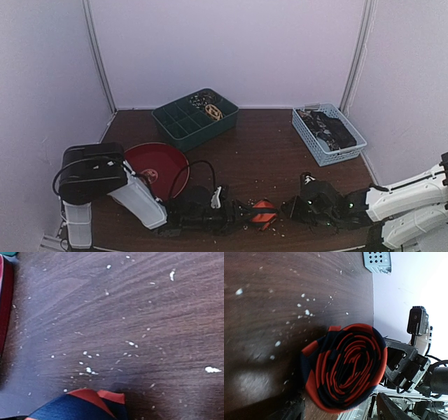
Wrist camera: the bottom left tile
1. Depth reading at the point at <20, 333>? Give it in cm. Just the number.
30.1
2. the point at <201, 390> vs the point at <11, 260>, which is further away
point at <11, 260>
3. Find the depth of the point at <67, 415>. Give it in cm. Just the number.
10.7
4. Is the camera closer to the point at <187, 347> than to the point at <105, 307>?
Yes.
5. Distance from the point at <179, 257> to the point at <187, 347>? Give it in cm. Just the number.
6.3
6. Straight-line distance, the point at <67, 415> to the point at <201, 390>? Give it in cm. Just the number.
7.6
